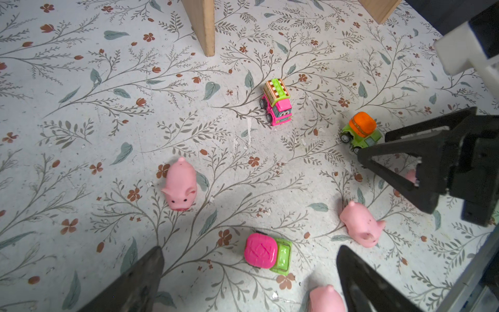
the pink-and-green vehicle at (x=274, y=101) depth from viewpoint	22.1 cm
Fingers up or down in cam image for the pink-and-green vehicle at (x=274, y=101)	Up
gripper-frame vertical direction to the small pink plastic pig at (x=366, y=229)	Down
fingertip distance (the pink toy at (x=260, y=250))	6.8 cm
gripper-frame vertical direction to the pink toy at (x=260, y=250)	Down
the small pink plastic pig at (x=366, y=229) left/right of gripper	Right
